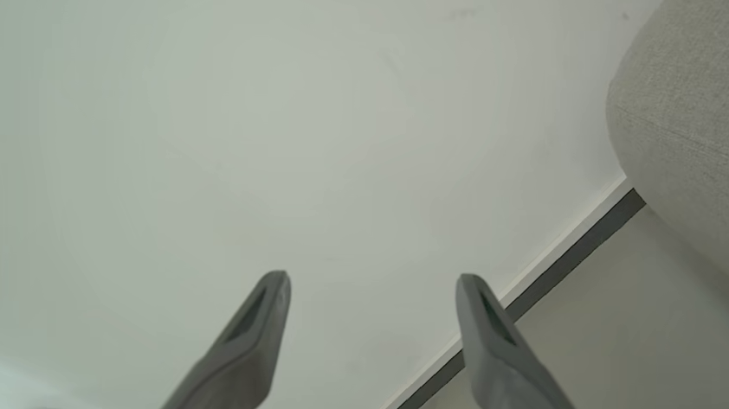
(1) Let me know whether pixel (x=234, y=183) is farther from the camera than 100 centimetres.
Solution: no
(2) How far off is pixel (x=78, y=197) from whoever took this picture? No need to be exact. Spell it out.
Solution: seventy centimetres
(3) Find the depth of pixel (x=532, y=277). No need to be exact. Spell it out.
Solution: seventy-four centimetres
